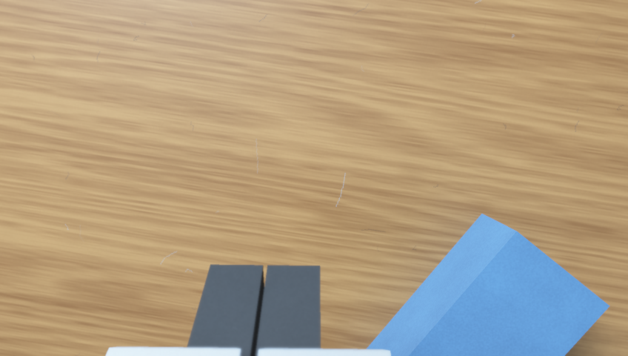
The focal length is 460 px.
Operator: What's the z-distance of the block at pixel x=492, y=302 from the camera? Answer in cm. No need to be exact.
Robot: 15 cm
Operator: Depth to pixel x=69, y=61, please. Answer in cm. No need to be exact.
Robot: 19 cm
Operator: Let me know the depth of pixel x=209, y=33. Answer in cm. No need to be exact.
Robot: 18 cm
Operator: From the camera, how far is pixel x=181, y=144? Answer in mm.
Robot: 187 mm
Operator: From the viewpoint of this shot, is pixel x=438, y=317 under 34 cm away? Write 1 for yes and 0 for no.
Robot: 1
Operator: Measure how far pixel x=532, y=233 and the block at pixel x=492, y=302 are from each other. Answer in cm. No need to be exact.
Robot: 5 cm
